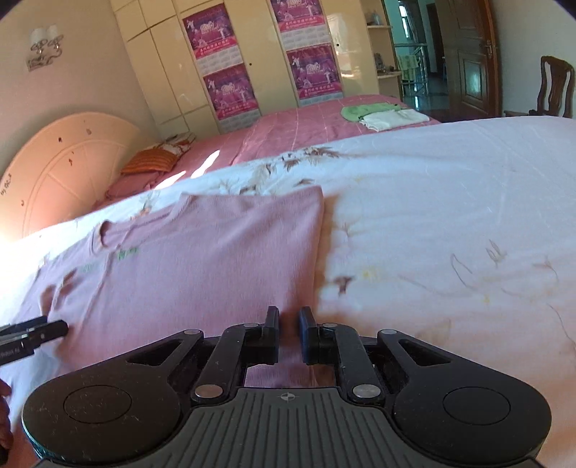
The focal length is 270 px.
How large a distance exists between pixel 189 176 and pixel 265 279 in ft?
4.285

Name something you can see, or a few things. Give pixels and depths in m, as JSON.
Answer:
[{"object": "folded sweater", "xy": [202, 259], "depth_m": 0.208}]

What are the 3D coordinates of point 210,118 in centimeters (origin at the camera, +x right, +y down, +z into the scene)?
(-69.6, -119.6, 214.7)

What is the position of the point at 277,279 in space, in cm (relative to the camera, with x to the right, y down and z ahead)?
(-0.7, 1.7, 16.7)

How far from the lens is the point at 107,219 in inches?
15.29

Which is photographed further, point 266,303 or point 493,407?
point 266,303

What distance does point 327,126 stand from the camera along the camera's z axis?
3.820 feet

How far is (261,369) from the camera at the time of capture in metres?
0.127

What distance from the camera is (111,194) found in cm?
144.1

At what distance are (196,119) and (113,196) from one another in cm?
114.7

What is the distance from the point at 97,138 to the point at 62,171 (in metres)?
0.414

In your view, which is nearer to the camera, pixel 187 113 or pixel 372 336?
pixel 372 336

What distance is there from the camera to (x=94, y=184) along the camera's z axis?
1357 millimetres

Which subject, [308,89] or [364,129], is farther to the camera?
[308,89]

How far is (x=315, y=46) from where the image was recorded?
1.704 m

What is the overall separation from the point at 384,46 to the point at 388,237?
8.427 feet

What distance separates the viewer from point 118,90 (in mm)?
1589

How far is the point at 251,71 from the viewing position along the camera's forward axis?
1869 mm
